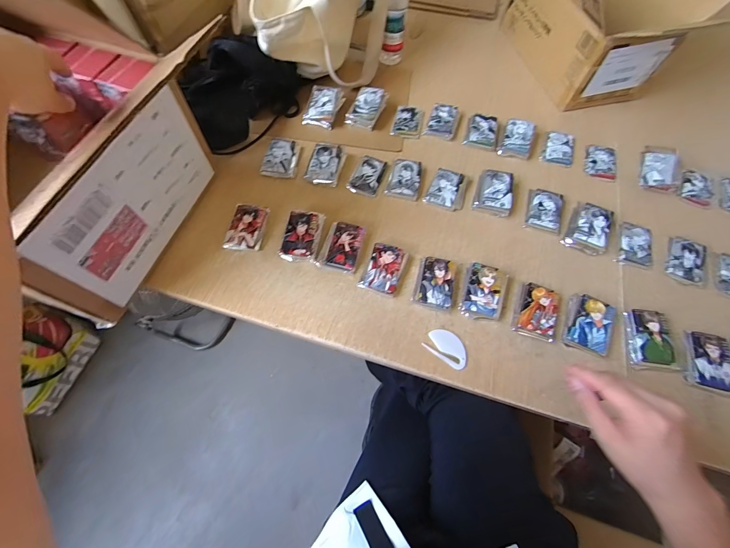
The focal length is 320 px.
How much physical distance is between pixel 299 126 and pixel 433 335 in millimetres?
519

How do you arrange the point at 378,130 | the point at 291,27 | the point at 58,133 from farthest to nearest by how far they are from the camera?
the point at 378,130, the point at 291,27, the point at 58,133

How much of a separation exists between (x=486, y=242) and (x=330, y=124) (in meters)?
0.407

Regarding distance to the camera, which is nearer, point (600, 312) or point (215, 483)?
point (600, 312)

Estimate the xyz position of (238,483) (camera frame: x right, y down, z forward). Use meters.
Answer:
(-0.396, 0.654, 0.999)

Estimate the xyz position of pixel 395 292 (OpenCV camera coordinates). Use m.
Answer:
(0.051, 0.031, 0.543)

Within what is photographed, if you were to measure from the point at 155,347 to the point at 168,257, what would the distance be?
71.2 centimetres

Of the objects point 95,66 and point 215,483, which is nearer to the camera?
point 95,66

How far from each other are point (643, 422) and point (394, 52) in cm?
84.3

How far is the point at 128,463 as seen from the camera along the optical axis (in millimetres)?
968

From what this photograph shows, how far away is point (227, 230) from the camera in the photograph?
1.876ft

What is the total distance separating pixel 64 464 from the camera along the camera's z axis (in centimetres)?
92.7

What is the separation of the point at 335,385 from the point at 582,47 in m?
1.115

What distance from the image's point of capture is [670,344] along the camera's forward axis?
52.6cm

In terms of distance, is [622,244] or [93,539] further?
[93,539]

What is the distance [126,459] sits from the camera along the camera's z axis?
971 millimetres

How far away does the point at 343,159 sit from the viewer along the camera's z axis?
0.649 m

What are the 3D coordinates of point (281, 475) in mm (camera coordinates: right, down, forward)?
(-268, 645, 1027)

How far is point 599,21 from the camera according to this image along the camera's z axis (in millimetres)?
595

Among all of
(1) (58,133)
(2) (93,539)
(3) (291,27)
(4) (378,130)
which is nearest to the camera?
(1) (58,133)

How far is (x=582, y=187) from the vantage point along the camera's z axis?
0.652m

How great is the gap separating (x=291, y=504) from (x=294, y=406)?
0.284m

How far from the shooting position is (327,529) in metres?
0.510
